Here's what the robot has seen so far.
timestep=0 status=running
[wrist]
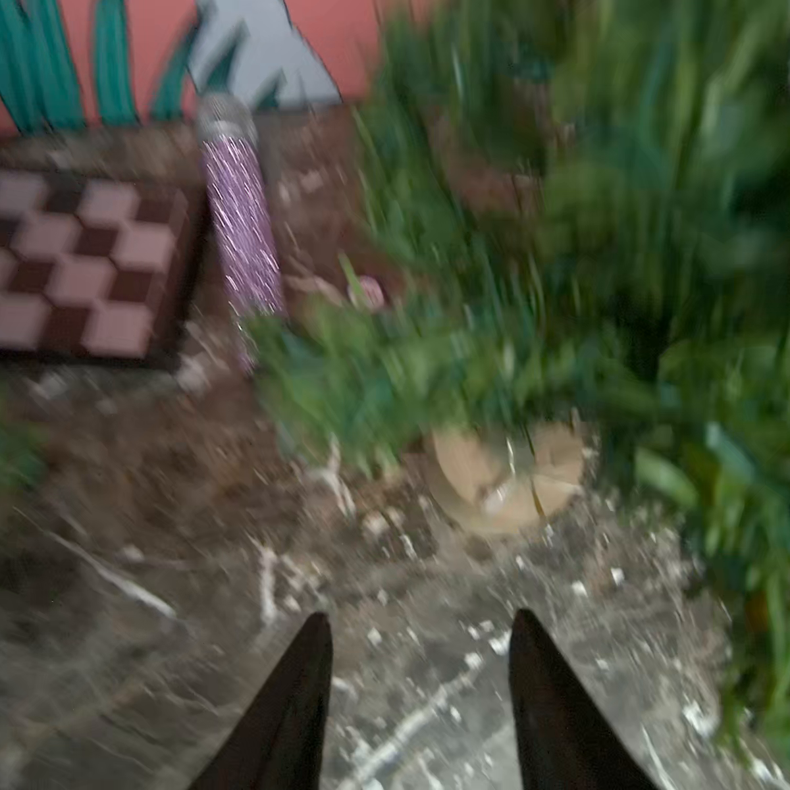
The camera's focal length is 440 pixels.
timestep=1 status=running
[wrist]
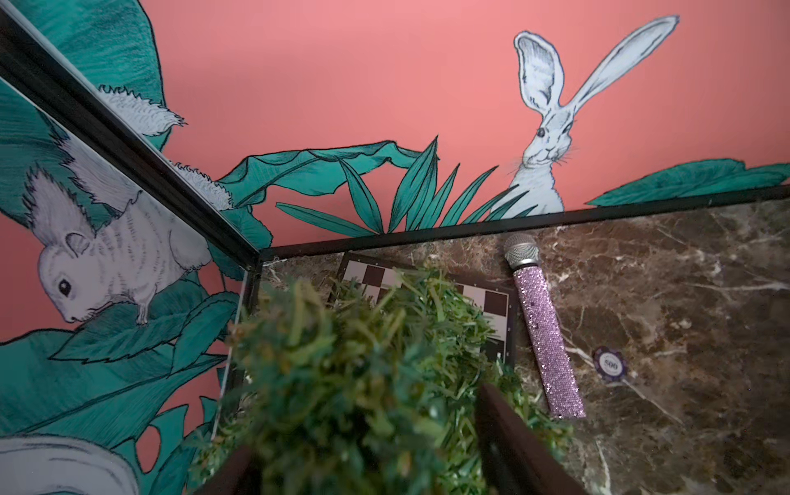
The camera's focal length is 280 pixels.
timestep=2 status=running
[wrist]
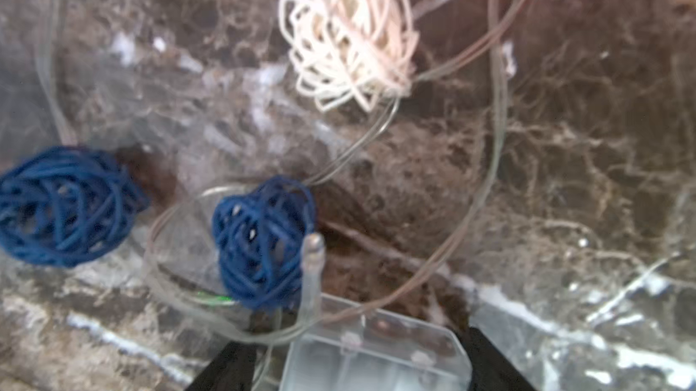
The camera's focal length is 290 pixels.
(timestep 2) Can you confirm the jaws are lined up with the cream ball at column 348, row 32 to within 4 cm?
No
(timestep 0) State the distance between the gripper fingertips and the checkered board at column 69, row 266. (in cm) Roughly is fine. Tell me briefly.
34 cm from the fingertips.
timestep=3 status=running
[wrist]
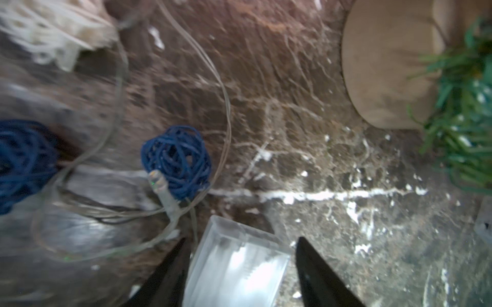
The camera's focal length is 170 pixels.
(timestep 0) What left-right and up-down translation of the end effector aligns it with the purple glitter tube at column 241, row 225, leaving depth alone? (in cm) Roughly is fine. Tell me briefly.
The offset is 13 cm to the left and 4 cm up.
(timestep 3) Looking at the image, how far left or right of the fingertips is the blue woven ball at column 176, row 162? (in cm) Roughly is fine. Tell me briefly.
3 cm to the left, more or less.
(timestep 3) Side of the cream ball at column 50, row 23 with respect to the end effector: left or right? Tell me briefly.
I'm going with left.
